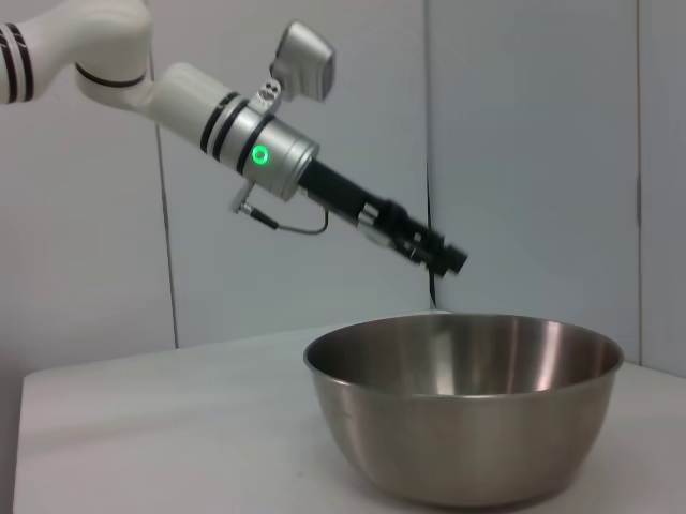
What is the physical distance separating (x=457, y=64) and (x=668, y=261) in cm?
42.9

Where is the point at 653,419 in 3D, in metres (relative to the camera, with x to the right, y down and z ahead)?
(0.257, 0.136, 0.556)

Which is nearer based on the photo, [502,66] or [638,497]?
[638,497]

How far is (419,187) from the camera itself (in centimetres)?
101.9

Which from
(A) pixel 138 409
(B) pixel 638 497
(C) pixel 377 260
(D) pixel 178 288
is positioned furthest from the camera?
(C) pixel 377 260

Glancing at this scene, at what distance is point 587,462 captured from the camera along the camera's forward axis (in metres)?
0.478

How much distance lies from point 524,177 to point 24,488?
2.103 ft

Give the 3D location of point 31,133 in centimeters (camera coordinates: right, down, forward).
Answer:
(-37.9, -14.9, 78.0)

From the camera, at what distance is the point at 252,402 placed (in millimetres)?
643

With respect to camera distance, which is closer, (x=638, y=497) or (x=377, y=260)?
(x=638, y=497)

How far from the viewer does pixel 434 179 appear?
101.8 cm

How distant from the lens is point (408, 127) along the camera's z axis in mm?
998

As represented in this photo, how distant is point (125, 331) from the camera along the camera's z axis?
33.46 inches

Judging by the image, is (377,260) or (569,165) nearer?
(569,165)

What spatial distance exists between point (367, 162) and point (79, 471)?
0.610 m

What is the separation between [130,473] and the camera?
495mm

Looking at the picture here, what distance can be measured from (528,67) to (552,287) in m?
0.272

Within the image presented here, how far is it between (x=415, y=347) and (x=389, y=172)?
48.2 centimetres

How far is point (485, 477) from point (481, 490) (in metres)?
0.012

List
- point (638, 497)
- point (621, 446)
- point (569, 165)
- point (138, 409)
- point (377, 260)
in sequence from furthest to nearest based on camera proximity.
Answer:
point (377, 260)
point (569, 165)
point (138, 409)
point (621, 446)
point (638, 497)

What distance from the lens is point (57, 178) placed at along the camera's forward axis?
31.38 inches

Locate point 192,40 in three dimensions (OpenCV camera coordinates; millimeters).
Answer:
(-204, -283, 846)

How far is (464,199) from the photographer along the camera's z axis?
0.954m
